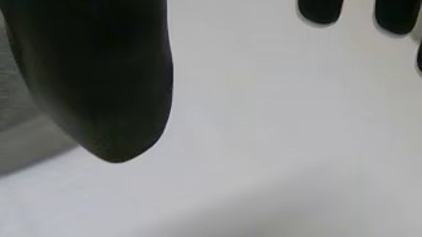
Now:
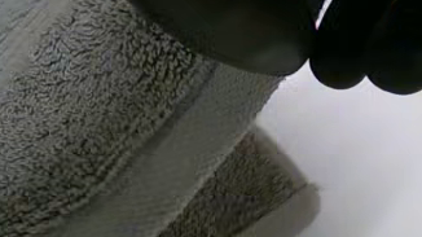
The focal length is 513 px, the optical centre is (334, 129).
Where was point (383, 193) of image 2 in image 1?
out of view
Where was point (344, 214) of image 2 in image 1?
out of view
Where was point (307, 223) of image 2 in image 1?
out of view
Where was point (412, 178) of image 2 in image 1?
out of view
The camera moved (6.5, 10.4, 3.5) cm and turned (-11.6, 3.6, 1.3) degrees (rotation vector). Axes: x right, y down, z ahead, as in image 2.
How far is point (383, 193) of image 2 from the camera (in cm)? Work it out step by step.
Same point in image 1: out of view, so can't triangulate
Estimated depth ≈ 29.7 cm
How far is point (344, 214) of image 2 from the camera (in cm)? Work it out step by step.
Same point in image 1: out of view, so can't triangulate
Estimated depth ≈ 27.0 cm
